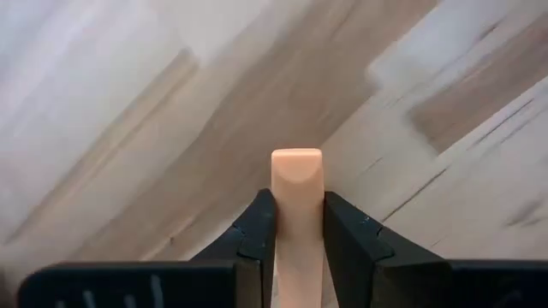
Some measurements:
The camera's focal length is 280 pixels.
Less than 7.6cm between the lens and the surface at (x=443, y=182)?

no

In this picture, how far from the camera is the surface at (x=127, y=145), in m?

0.130m

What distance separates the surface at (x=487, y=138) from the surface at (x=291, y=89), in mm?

82mm

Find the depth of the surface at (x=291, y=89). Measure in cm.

11.9cm

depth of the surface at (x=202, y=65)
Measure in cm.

12.2cm

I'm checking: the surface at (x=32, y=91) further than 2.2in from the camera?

yes

